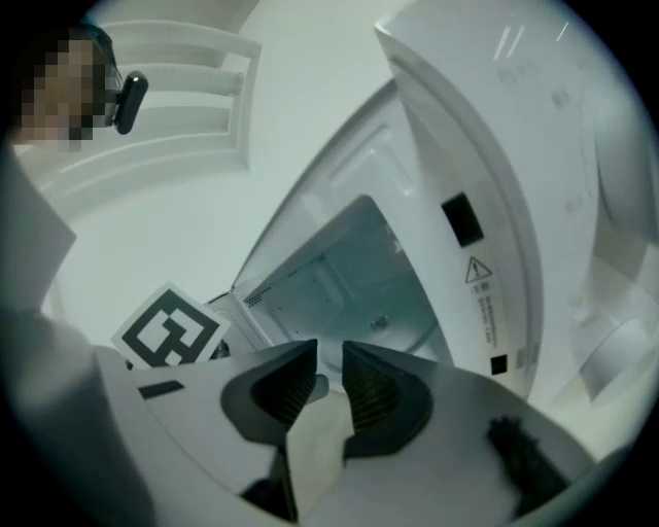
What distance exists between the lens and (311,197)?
3.52 inches

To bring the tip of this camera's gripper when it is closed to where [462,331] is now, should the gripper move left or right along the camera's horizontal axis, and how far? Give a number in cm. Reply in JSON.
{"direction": "right", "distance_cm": 8.5}

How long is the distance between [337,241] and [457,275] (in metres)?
0.34

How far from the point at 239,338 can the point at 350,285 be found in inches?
11.96

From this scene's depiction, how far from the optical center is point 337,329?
34.2 centimetres

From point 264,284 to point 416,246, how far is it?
0.597 ft

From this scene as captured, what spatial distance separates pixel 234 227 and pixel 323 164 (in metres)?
0.59

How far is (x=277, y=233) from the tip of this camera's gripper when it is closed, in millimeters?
86

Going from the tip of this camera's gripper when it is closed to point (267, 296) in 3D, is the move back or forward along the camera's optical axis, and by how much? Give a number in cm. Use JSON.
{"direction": "forward", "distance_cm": 18.1}

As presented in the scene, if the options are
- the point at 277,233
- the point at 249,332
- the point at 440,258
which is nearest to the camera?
the point at 440,258

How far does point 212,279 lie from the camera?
428 millimetres

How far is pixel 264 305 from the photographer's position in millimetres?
275

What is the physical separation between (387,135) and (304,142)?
533 millimetres

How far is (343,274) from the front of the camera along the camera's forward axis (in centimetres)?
43.6

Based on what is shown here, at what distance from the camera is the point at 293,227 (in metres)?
0.11

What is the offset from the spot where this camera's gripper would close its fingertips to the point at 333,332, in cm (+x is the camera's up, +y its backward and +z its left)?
(-10.9, -23.1, -1.2)

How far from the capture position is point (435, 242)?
6.4 centimetres

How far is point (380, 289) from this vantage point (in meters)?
0.39

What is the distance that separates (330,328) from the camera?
0.36m

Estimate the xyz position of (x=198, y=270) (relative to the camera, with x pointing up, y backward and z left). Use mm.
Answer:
(-25, -407, 423)

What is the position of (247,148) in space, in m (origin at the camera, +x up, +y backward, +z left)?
(0.560, -0.610, 0.410)

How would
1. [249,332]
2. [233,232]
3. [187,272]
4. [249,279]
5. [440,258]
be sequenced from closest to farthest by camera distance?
[440,258]
[249,279]
[249,332]
[187,272]
[233,232]

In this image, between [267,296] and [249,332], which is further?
[267,296]

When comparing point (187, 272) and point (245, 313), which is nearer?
point (245, 313)

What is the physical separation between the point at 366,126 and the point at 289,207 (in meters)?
0.07

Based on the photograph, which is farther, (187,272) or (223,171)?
(223,171)

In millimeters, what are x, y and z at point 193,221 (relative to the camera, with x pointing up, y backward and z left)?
(145, -437, 492)
